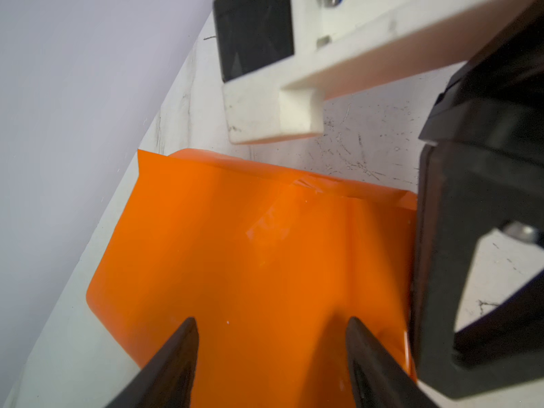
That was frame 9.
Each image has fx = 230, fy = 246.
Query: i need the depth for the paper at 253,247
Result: Roughly 4.9 inches.
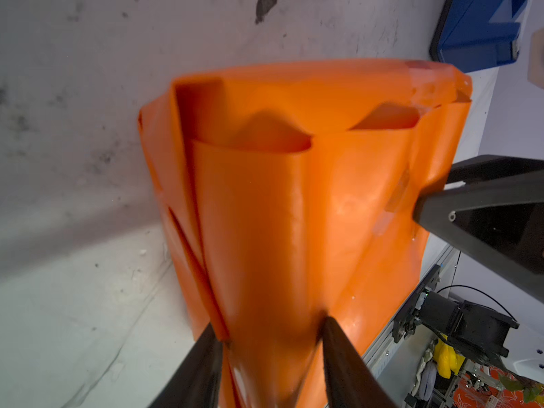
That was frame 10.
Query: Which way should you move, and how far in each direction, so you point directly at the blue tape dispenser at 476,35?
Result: Right: 7.9 inches, up: 4.8 inches.
